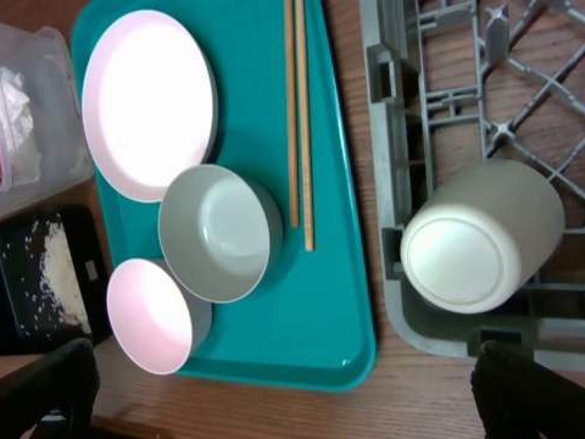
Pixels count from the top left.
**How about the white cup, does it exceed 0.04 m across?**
yes

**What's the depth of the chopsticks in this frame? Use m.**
0.328

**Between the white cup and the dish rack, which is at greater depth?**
dish rack

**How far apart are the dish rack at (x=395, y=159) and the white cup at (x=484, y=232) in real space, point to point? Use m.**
0.061

